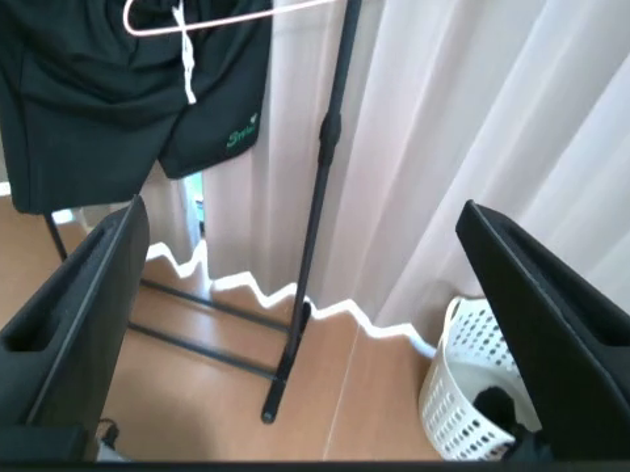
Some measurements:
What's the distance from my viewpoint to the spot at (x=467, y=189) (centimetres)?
About 92.5 cm.

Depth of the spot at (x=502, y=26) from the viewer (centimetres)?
About 69.7 cm.

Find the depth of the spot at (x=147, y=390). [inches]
About 45.4 in.

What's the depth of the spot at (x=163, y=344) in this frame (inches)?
About 49.2 in.

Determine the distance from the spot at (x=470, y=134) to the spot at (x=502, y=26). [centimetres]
About 19.3 cm.

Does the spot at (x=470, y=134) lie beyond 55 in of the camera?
No.

